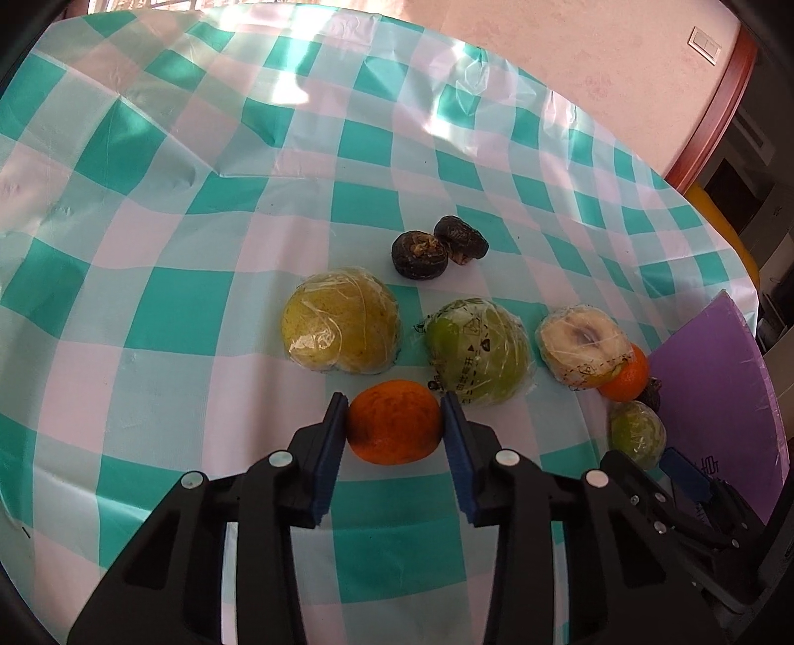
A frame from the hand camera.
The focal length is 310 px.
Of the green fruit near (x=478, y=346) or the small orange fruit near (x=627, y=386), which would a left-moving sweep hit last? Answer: the green fruit
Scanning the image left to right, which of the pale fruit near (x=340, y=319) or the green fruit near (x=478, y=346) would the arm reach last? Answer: the green fruit
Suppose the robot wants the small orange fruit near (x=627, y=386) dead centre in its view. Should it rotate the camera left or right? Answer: right
